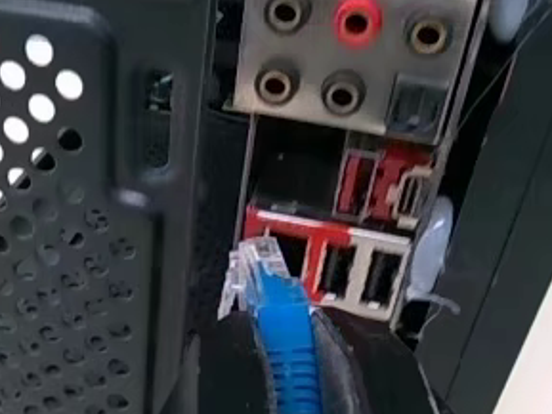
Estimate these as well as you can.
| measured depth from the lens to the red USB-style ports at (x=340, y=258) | 15.2 cm |
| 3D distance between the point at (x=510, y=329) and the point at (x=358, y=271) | 3.3 cm |
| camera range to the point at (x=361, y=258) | 15.1 cm |
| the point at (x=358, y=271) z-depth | 15.2 cm |
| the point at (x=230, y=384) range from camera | 7.3 cm |
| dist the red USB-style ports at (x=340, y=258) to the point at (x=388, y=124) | 3.0 cm |
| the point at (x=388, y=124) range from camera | 13.5 cm |
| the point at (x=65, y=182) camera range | 14.4 cm |
